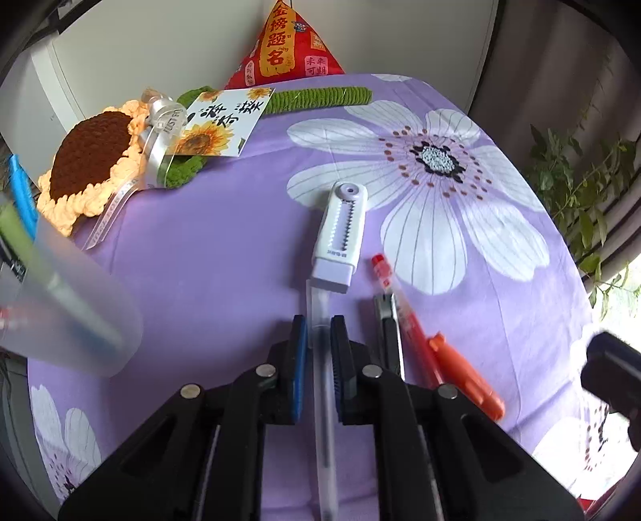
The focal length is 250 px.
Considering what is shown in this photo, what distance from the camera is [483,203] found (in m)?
0.166

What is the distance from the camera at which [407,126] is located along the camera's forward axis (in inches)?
8.36

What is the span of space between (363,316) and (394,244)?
51 mm

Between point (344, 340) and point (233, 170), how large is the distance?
162mm

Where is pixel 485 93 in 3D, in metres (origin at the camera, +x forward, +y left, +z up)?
(0.505, -0.514, 0.529)

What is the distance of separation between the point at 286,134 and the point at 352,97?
0.093 m

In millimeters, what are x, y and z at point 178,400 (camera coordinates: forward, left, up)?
(60, 46, -45)

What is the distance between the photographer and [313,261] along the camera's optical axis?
5.04 inches

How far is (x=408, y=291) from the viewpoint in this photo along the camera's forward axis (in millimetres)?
135

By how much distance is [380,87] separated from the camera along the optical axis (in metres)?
0.260

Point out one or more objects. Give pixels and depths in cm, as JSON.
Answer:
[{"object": "lilac cloth", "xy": [224, 249], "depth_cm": 15.1}]

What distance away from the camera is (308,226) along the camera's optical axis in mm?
158

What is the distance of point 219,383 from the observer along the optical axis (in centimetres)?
11.2

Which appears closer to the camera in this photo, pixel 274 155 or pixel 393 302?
pixel 393 302

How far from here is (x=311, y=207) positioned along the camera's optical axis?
0.165m

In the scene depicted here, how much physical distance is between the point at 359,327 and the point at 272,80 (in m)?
0.381

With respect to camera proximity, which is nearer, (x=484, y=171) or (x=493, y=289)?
(x=493, y=289)

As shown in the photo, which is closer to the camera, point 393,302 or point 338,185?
point 393,302
